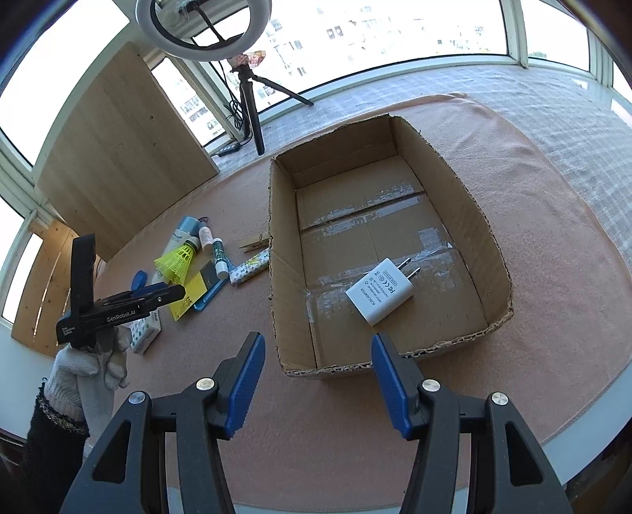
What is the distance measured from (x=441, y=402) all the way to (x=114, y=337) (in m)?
0.29

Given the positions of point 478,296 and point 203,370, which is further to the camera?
point 203,370

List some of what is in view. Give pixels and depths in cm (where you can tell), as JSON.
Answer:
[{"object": "white charger", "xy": [381, 291], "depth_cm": 18.3}, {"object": "ring-light tripod", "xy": [253, 119]}, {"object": "cardboard box", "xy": [284, 253], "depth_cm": 22.2}, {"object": "wooden panel", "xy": [119, 158]}]

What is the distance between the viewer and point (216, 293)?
0.961 ft

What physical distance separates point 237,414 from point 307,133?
0.44 m

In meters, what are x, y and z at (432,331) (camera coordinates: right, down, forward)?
(0.090, 0.045, 0.176)

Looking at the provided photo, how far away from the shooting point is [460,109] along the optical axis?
0.29 m

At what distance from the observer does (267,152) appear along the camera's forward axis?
0.41 metres

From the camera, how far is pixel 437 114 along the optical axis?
0.30m

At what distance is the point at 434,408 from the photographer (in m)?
0.06

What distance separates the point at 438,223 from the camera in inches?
8.51

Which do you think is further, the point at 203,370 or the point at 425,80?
the point at 425,80

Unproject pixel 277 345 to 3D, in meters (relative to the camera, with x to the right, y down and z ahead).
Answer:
(-0.028, 0.048, 0.159)

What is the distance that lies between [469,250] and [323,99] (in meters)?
0.48

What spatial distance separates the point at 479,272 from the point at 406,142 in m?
0.17

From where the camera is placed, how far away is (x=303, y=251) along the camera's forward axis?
26.1cm

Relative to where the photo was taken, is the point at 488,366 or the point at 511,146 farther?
the point at 511,146

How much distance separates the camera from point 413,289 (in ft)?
0.65
